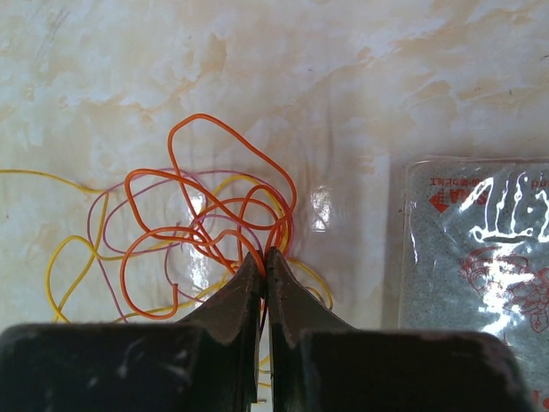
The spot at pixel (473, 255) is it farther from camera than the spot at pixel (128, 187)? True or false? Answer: false
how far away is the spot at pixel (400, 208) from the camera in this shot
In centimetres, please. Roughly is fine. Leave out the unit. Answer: 16
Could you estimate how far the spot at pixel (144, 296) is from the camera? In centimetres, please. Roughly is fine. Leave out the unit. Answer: 21
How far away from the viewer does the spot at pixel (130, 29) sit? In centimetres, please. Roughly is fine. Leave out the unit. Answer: 20
